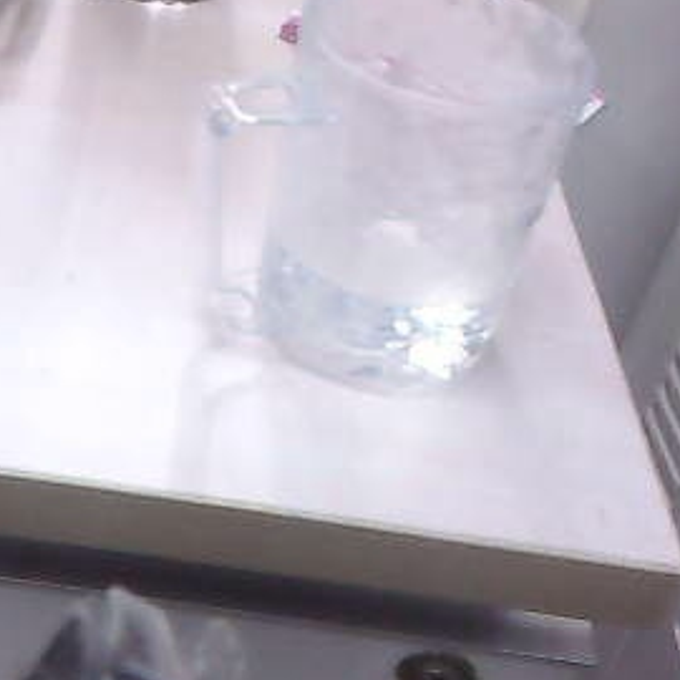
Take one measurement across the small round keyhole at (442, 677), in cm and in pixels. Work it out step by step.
Physical size ≈ 2.4 cm
Edge pixels: (396, 677), (477, 677)
Apparent size = 477 - 396 = 81 px
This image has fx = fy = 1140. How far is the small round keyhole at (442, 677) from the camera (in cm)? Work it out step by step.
Depth = focal length * physical size / apparent size = 1140 * 2.4 / 81 = 33.8 cm
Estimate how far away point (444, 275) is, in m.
0.303
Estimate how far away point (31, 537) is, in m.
0.317
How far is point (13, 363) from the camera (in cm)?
32.1
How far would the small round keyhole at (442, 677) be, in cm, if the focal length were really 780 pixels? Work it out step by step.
Depth = focal length * physical size / apparent size = 780 * 2.4 / 81 = 23.1 cm
